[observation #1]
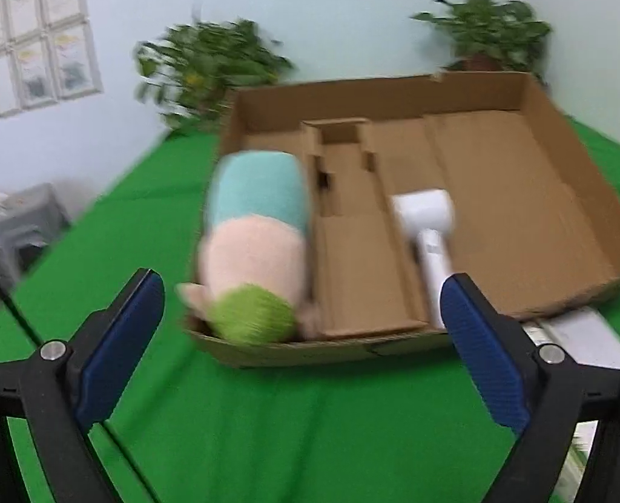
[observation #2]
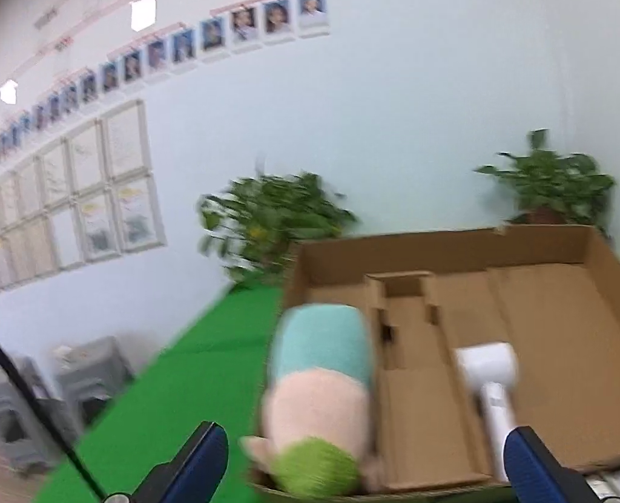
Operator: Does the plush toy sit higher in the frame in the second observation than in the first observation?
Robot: No.
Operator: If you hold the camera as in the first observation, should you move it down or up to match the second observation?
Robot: Up.
